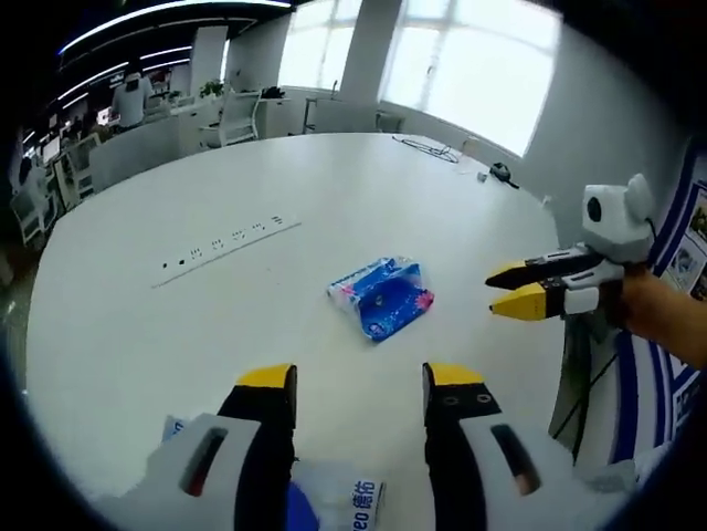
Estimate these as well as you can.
<question>Does the spot at (329,238) or the spot at (339,311) sit farther from the camera?</question>
<answer>The spot at (329,238).</answer>
<question>How far is the spot at (339,311) from the spot at (222,116)?</question>
<answer>About 225.8 centimetres.</answer>
<question>Is the spot at (222,116) farther from the camera than the spot at (363,220), or is it the other way around?</question>
<answer>The spot at (222,116).</answer>
<question>how far the spot at (429,298) from the spot at (329,238)</question>
<answer>About 20.0 centimetres.</answer>
<question>Depth to the spot at (429,298), please.</question>
<answer>About 33.4 centimetres.</answer>
<question>How far away from the viewer does the spot at (294,84) sit?</question>
<answer>About 294.9 centimetres.</answer>
<question>How far from the camera would you say the spot at (362,71) is?</question>
<answer>About 211.1 centimetres.</answer>
